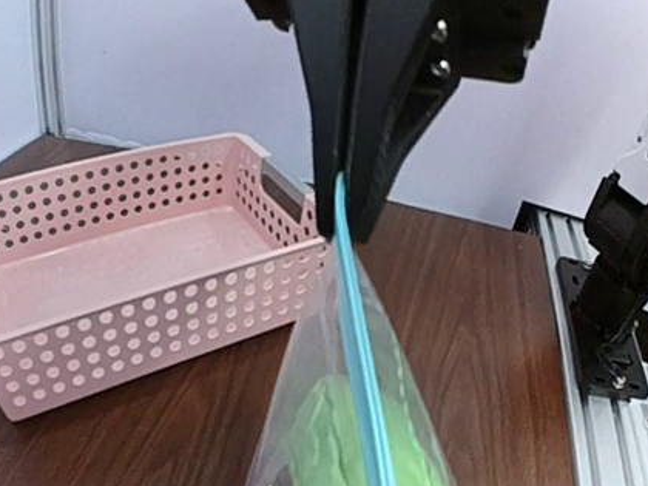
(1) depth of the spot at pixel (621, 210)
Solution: 37.1 cm
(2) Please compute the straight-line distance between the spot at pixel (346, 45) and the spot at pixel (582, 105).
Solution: 53.1 cm
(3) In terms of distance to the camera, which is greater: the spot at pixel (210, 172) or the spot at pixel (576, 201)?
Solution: the spot at pixel (576, 201)
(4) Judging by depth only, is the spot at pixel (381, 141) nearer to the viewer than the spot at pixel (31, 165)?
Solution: yes
